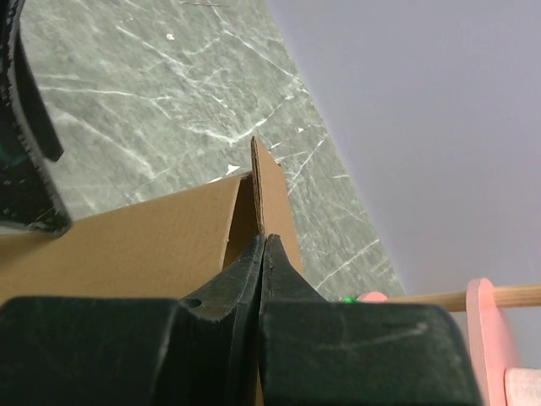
Q: Estimate how far from the lens the spot at x=24, y=212 is. Use millimetres.
A: about 161 mm
Q: Seen from the camera, which is farther off, the spot at x=43, y=37 or the spot at x=356, y=182?
A: the spot at x=356, y=182
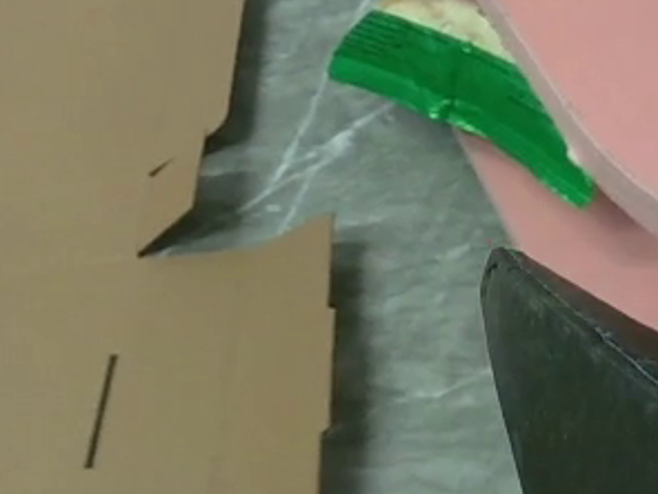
Q: Estimate how far from the lens the spot at x=354, y=308 is. Use millimetres.
A: about 428 mm
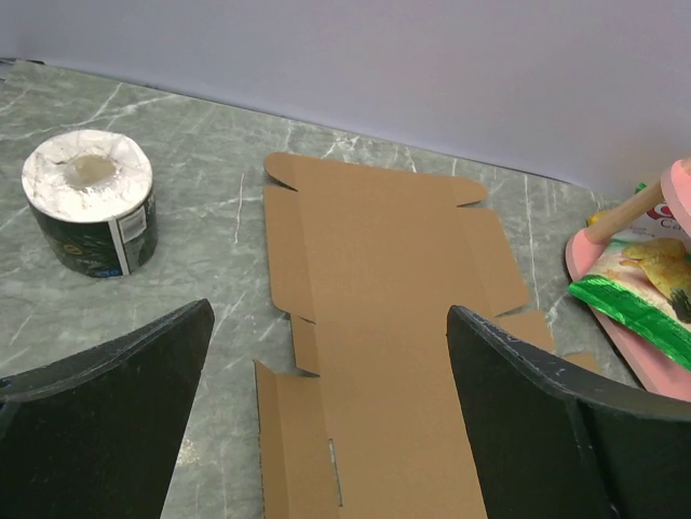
Q: Estimate how far from the lens the spot at x=240, y=460 is. Use millimetres.
A: about 382 mm
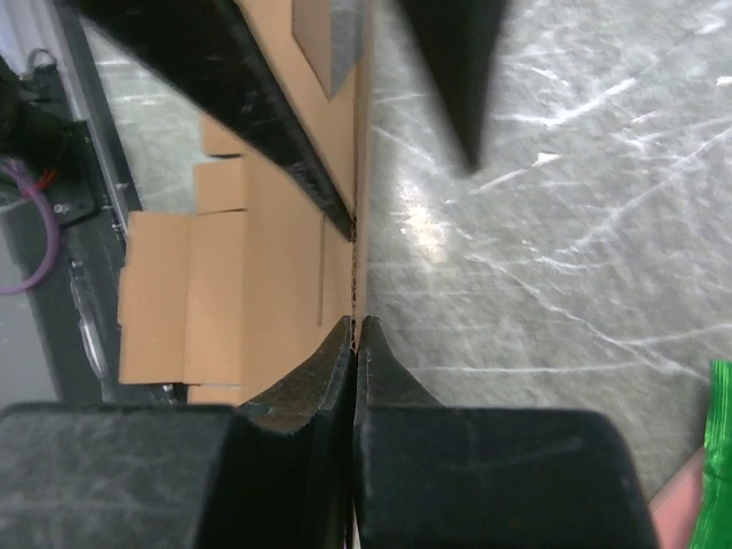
Q: Estimate how far from the lens the spot at x=62, y=384 is. Use millimetres.
A: about 475 mm
